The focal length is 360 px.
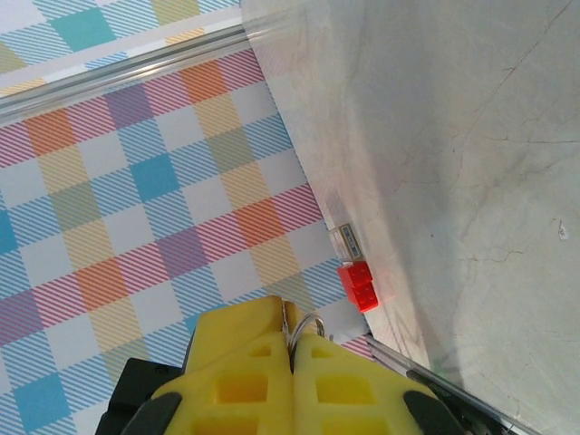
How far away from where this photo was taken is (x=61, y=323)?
70.7cm

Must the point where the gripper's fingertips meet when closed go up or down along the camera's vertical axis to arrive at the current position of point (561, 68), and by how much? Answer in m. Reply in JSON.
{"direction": "up", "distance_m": 0.104}

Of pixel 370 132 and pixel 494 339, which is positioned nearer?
pixel 494 339

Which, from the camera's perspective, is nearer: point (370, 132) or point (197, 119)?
point (370, 132)

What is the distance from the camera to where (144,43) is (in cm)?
74.2

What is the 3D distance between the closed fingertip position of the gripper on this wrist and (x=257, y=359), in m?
0.019

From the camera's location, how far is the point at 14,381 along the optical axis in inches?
26.98

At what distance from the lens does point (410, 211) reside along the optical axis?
353 millimetres

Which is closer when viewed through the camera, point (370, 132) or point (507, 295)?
point (507, 295)

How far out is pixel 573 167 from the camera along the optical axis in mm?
173

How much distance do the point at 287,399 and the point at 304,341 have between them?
0.074ft

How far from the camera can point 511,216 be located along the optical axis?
0.225m

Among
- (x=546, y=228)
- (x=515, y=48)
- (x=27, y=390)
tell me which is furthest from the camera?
(x=27, y=390)

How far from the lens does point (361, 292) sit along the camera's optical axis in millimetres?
559

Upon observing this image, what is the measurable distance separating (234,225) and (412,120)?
529mm

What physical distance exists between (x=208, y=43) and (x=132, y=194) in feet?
1.231

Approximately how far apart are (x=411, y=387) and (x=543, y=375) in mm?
259

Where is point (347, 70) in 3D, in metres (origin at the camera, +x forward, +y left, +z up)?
(0.366, -0.064, 0.153)

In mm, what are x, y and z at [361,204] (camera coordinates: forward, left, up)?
(475, -100, 19)

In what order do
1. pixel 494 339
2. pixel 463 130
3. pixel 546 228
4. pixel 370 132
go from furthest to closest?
pixel 370 132 → pixel 494 339 → pixel 463 130 → pixel 546 228

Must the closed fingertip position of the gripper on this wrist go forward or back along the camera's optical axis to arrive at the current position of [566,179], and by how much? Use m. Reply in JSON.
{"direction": "forward", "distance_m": 0.086}

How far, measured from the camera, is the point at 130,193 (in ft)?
2.479

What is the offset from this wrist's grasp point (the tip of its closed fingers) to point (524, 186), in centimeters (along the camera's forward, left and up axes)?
(11.3, -13.8, 5.4)

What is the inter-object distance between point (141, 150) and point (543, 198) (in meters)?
0.746

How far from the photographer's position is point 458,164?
0.838ft

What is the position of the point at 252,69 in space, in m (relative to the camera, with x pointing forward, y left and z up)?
(0.817, 0.077, 0.344)

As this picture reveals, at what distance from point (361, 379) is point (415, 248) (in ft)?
1.066
